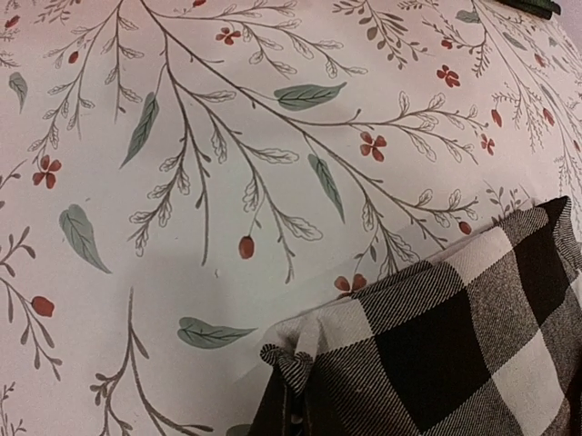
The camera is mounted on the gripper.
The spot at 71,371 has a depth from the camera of 85mm.
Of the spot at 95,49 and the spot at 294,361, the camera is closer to the spot at 294,361.
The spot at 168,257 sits 103mm from the camera.
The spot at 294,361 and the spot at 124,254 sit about 69mm from each other.
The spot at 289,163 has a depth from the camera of 120mm.
